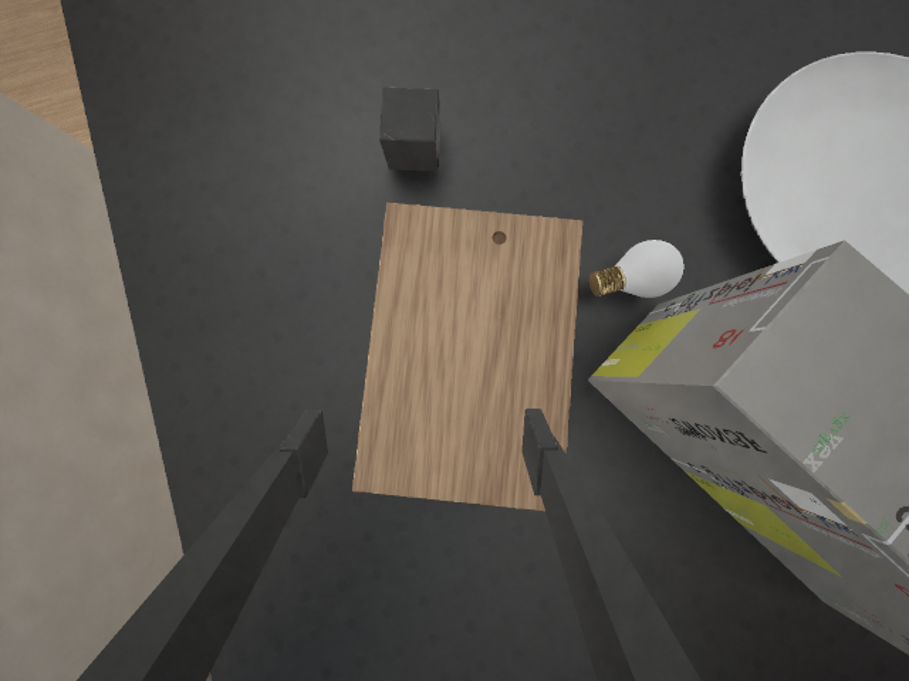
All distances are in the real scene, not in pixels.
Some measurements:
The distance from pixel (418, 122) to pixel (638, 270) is 16.9 centimeters.
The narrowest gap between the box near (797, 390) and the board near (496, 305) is 1.3 centimeters.
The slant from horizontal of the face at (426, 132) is 1 degree.
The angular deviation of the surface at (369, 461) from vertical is 90 degrees.
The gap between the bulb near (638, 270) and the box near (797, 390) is 0.6 centimeters.
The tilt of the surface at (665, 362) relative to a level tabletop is 90 degrees.
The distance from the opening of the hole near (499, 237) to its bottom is 0.7 centimeters.
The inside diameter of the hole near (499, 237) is 1.0 centimeters.
